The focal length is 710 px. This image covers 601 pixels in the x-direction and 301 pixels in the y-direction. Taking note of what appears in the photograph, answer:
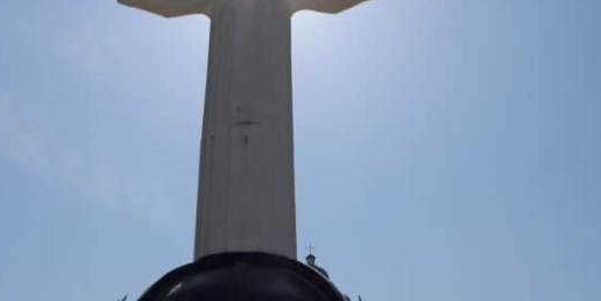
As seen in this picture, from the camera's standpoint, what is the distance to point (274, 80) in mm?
21191

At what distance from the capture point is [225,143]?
19896 millimetres

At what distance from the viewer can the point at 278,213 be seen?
19.0 meters

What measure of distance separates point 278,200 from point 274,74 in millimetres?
4192

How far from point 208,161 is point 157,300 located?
4668 millimetres

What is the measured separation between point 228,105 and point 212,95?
943 mm

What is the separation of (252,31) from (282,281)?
8489 millimetres

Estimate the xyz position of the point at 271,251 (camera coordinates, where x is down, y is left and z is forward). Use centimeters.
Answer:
(259, 77, 1831)

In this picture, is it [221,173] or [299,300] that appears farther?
[221,173]

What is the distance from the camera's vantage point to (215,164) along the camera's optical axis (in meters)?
19.7

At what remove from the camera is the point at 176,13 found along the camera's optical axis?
2333cm

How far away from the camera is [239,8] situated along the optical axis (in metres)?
22.3

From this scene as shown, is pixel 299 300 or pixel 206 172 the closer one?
pixel 299 300

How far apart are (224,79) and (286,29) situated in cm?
306

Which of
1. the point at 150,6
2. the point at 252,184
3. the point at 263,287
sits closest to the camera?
the point at 263,287

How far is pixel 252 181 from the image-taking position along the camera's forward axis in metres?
19.1

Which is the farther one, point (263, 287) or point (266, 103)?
point (266, 103)

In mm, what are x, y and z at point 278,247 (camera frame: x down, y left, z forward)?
(2529, 603, 18488)

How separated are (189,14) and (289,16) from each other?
11.0 feet

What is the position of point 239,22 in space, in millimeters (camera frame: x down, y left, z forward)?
(-3977, 1917, 21959)

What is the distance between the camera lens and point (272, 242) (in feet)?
60.6

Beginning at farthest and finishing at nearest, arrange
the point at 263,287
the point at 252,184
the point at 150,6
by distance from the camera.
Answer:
the point at 150,6, the point at 252,184, the point at 263,287

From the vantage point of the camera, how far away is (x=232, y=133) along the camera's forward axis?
19951 mm
